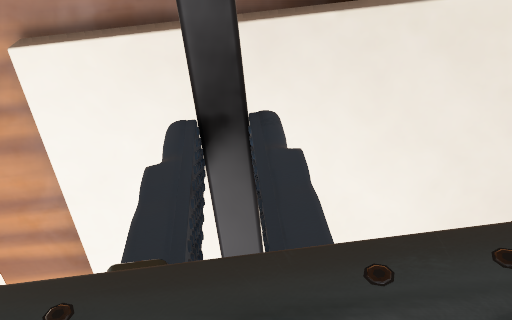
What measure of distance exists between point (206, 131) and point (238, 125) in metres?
0.011

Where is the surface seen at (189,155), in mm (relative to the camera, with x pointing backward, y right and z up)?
(-136, -20, 1)

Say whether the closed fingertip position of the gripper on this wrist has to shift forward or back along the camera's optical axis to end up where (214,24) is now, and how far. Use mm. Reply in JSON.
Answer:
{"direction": "back", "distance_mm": 24}

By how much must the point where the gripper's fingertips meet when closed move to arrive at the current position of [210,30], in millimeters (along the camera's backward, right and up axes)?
(23, -3, 33)

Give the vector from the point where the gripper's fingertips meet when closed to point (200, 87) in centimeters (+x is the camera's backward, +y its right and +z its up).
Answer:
(1.3, -0.8, 1.7)

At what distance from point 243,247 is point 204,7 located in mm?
97

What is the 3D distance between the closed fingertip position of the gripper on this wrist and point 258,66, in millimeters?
178

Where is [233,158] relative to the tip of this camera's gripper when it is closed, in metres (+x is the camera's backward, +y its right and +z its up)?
(-0.001, 0.003, -0.007)

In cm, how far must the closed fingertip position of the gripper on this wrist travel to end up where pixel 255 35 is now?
17.5

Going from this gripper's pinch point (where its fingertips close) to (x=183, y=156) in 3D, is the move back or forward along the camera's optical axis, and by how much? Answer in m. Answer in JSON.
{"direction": "back", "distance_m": 0.028}

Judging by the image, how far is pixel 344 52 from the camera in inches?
12.97

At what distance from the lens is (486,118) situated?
1.205 ft

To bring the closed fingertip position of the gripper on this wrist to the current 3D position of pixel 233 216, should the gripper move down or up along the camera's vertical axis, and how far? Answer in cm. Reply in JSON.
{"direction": "down", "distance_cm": 3.0}

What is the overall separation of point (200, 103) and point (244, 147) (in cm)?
2.3

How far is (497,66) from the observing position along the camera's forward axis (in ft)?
1.130

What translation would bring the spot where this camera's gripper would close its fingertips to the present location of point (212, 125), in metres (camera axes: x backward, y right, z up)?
(0.006, -0.004, 0.005)

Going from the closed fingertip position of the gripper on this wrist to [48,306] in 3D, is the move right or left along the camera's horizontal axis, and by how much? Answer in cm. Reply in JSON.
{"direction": "left", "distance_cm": 2.2}

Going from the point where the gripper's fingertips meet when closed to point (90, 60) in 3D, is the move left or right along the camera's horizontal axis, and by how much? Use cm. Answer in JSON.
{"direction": "left", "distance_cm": 10.6}

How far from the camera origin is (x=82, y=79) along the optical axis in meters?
0.325

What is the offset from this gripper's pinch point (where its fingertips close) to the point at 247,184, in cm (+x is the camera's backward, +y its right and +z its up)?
(-0.8, 0.8, -1.7)
